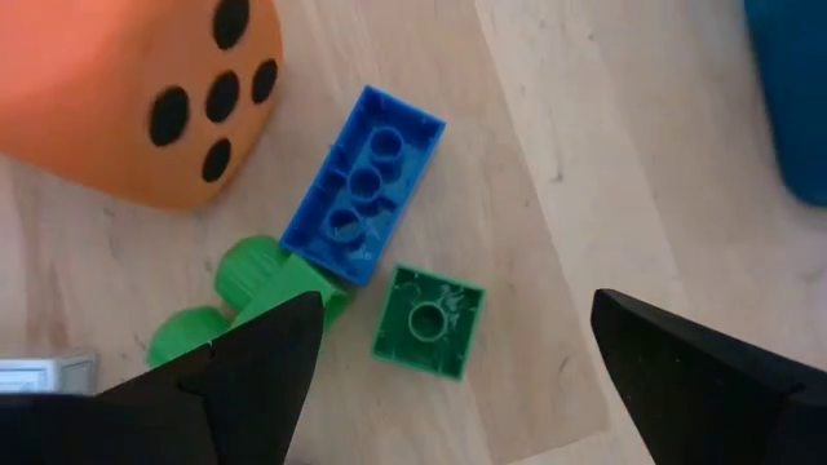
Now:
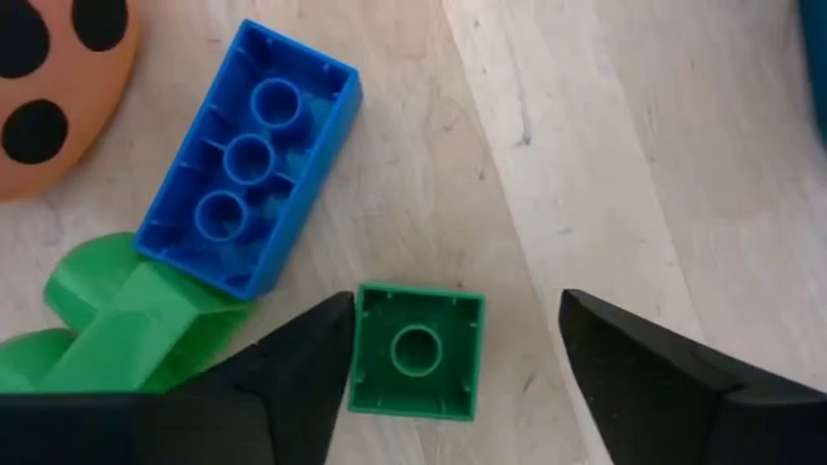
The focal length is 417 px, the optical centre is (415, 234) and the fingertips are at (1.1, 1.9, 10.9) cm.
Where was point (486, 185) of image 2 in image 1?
[530, 210]
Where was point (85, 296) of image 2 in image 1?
[245, 279]
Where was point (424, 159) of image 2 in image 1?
[483, 189]
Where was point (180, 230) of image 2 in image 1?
[309, 235]
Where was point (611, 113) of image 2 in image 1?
[625, 159]
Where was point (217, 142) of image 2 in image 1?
[341, 171]
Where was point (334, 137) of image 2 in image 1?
[423, 170]
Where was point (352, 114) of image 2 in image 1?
[435, 154]
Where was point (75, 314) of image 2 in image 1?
[239, 292]
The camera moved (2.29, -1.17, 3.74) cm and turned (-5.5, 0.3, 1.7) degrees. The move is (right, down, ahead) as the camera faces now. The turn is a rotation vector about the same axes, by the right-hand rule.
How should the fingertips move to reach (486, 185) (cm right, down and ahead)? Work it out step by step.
In image 1: (530, 210)
Lens distortion: small
Without the rotation = (530, 210) rotated by (5.5, -0.3, -1.7) degrees = (527, 166)
Shift in x = 527 − 486 = 41 px
Pixels from centre = 527 − 415 = 112 px
Depth = (focal length × move right − pixels from centre × move ahead) / shift = (417 × 2.29 − 112 × 3.74) / 41 = (954.93 − 418.88) / 41 = 536.05 / 41 = 13.1 cm
Right of the camera = (x − centre x) × depth / focal length = (486 − 415) × 13.1 / 417 = 2.2 cm
Down from the camera = (y − centre y) × depth / focal length = (185 − 234) × 13.1 / 417 = -1.5 cm
Offset = (right, down, depth) − fingertips = (2.2, -1.5, 13.1) − (1.1, 1.9, 10.9) = (1.1, -3.4, 2.2) cm
Between the fingers? no
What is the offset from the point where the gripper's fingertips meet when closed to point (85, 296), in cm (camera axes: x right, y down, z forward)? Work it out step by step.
In image 1: (245, 279)
Lens distortion: small
Without the rotation = (245, 279) rotated by (5.5, -0.3, -1.7) degrees = (244, 244)
Shift in x = 244 − 85 = 159 px
Pixels from centre = 244 − 415 = -171 px
Depth = (focal length × move right − pixels from centre × move ahead) / shift = (417 × 2.29 − (-171) × 3.74) / 159 = (954.93 − (-639.54)) / 159 = 1594.47 / 159 = 10.0 cm
Right of the camera = (x − centre x) × depth / focal length = (85 − 415) × 10.0 / 417 = -7.9 cm
Down from the camera = (y − centre y) × depth / focal length = (296 − 234) × 10.0 / 417 = 1.5 cm
Offset = (right, down, depth) − fingertips = (-7.9, 1.5, 10.0) − (1.1, 1.9, 10.9) = (-9.0, -0.4, -0.9) cm
Between the fingers? no
